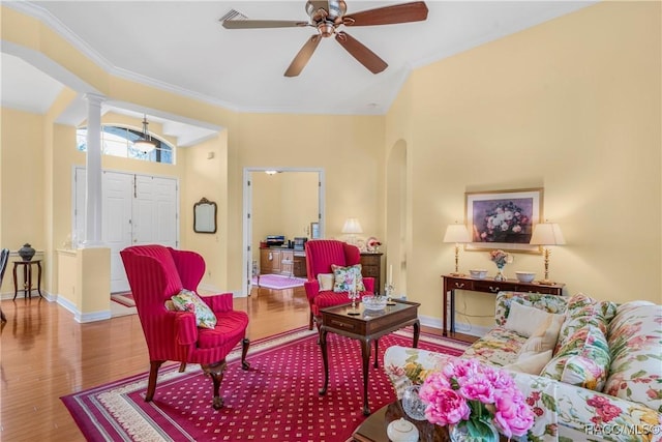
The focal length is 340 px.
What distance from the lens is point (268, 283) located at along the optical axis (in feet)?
25.8

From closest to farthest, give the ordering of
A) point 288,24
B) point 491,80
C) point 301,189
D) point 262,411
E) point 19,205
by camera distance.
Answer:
point 262,411
point 288,24
point 491,80
point 19,205
point 301,189

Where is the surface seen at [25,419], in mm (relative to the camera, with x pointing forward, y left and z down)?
(2326, 2100, 1365)

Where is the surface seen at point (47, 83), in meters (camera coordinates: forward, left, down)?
(5.12, 4.29, -2.08)

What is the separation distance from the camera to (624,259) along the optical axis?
3121 mm

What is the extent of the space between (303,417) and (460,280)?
2.41 m

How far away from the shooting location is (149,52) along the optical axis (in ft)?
13.9

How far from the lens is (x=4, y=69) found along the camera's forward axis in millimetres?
4656

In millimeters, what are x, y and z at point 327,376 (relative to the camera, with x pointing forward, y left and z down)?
(2621, 28, 1201)

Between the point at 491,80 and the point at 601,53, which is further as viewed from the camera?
the point at 491,80

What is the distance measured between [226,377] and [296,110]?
4763 millimetres

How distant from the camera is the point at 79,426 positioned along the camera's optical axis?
7.35 feet

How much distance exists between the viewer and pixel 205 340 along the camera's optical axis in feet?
8.20

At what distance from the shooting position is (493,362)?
2.19 m

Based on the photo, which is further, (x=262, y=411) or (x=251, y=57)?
(x=251, y=57)

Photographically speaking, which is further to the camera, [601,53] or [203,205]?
[203,205]

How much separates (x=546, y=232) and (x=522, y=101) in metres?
1.48

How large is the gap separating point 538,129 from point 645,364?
3.03 metres

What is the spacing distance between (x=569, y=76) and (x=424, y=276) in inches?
107

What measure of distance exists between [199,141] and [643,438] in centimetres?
768

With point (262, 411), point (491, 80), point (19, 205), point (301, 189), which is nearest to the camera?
point (262, 411)

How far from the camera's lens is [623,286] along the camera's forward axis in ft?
10.3

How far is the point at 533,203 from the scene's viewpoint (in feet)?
12.0
